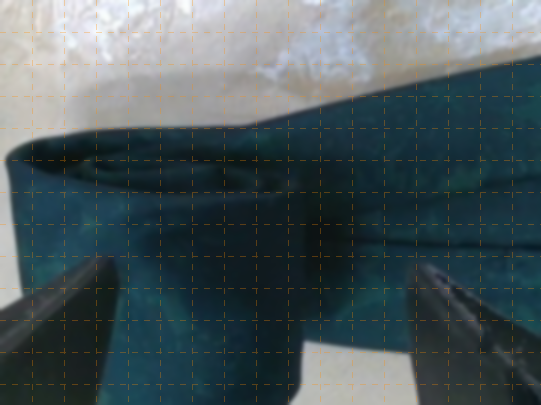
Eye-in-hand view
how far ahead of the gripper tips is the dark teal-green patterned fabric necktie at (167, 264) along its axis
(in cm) around 0.7 cm
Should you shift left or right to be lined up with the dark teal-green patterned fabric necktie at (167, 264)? left
